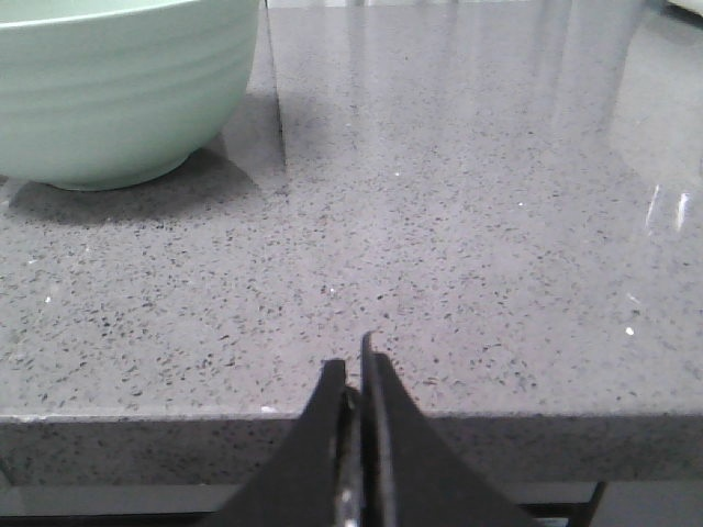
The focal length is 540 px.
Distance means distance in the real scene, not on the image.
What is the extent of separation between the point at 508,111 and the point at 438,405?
0.267 meters

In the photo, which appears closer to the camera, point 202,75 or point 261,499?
point 261,499

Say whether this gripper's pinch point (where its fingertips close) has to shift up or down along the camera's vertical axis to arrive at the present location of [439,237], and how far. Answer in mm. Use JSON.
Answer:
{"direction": "up", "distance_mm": 38}

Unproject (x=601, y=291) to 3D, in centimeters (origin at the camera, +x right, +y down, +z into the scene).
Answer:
(10.0, 1.6, 21.6)

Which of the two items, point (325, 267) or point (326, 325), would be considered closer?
point (326, 325)

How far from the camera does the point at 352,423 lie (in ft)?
0.297

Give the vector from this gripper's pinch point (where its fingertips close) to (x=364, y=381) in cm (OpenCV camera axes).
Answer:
(0.0, -0.8, -1.6)

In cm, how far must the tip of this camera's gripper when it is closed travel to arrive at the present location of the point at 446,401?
6.5

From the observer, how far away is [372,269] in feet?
0.758

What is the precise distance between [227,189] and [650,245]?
20.8cm

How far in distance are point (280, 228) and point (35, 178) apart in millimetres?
119

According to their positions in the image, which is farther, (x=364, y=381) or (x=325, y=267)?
(x=325, y=267)

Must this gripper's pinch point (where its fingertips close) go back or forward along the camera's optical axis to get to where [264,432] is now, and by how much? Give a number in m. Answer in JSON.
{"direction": "forward", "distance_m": 0.056}

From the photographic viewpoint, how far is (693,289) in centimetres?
21.6

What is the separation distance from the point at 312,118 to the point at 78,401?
0.254 m

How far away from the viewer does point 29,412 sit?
174 mm

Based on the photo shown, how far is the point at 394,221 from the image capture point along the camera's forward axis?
0.263 meters

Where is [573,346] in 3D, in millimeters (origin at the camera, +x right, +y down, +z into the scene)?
(79, 34, 192)

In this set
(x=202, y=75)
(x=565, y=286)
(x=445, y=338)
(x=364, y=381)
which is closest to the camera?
(x=364, y=381)

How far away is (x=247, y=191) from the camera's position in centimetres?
29.2

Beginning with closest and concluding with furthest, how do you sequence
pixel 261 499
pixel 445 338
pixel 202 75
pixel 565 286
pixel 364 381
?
pixel 261 499, pixel 364 381, pixel 445 338, pixel 565 286, pixel 202 75

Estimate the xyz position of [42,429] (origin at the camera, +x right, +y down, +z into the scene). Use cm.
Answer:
(-9.7, 5.7, 17.3)

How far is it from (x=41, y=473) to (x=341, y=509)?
0.161m

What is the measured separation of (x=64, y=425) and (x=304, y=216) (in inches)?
5.45

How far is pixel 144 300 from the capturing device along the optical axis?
0.716 ft

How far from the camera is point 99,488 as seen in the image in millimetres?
187

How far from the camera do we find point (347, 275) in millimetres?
229
